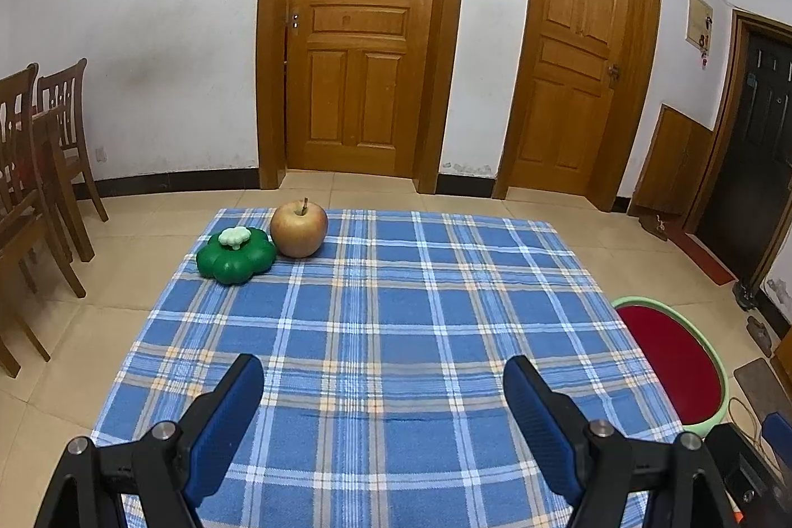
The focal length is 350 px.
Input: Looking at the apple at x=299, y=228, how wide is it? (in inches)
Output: about 2.7 inches
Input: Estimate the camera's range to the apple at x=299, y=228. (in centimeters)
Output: about 37.8 centimeters
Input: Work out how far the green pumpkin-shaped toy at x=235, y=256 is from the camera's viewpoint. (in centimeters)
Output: about 35.6 centimeters
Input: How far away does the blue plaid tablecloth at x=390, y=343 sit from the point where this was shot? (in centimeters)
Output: about 31.2 centimeters
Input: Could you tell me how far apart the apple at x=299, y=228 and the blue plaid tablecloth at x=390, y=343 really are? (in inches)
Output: about 6.5 inches
